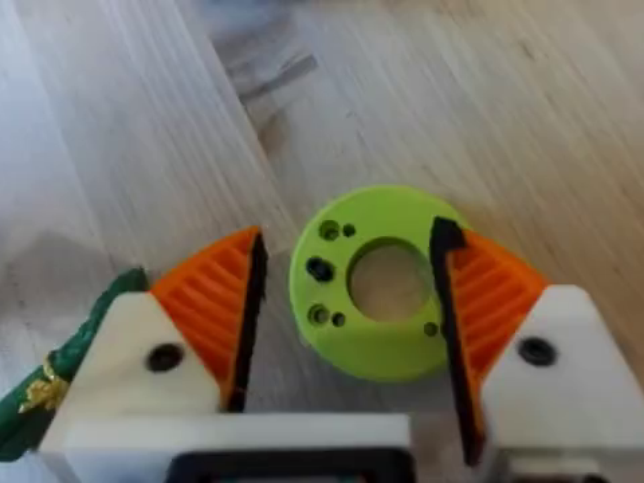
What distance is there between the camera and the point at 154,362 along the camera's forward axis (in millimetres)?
151

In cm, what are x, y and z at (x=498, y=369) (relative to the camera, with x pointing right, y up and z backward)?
(5.2, -3.8, -14.3)

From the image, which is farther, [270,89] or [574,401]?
[270,89]

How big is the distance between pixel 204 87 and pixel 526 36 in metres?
0.18

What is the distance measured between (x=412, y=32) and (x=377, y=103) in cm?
5.0

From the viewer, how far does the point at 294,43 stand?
0.28 m

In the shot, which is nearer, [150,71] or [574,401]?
[574,401]

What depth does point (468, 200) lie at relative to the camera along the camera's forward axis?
251 mm

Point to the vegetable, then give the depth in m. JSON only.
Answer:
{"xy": [31, 391], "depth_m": 0.220}

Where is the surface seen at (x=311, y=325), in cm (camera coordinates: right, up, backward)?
(-0.4, -3.8, -22.2)

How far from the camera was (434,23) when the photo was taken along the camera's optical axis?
0.28m

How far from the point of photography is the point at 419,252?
0.23 meters

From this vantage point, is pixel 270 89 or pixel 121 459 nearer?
pixel 121 459

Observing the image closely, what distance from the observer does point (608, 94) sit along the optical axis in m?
0.26

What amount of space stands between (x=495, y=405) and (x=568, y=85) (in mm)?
205

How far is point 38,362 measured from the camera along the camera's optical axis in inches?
9.53

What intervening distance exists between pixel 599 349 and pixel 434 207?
0.10 meters

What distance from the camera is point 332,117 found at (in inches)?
10.49
